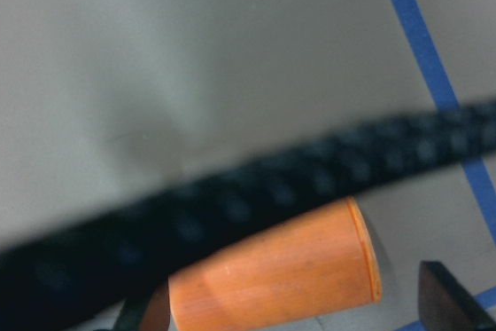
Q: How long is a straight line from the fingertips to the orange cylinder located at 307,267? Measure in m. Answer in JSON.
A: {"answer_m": 0.008}
